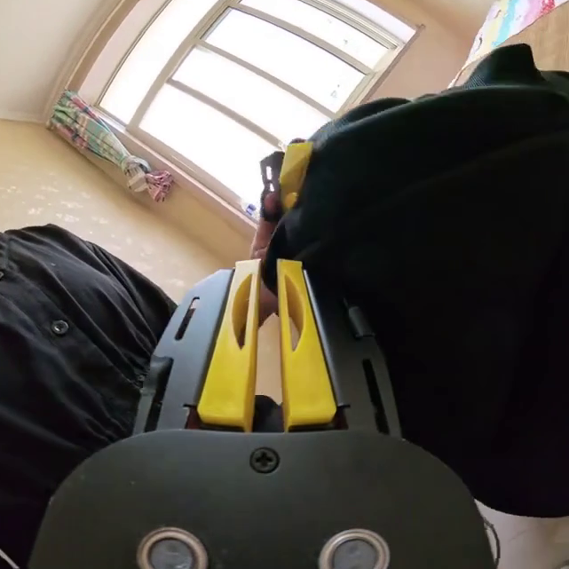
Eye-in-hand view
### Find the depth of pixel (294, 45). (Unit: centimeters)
The depth of pixel (294, 45) is 137.4 centimeters.

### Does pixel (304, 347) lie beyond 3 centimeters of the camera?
Yes

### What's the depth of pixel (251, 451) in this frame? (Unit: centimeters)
Seen from the camera, pixel (251, 451) lies at a depth of 4.7 centimeters.

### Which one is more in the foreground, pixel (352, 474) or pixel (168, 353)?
Of the two, pixel (352, 474) and pixel (168, 353), the one nearest the camera is pixel (352, 474).

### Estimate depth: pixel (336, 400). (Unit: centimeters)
The range from the camera to pixel (336, 400) is 6.4 centimeters.

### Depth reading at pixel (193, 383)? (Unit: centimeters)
Looking through the camera, pixel (193, 383) is about 6.5 centimeters away.

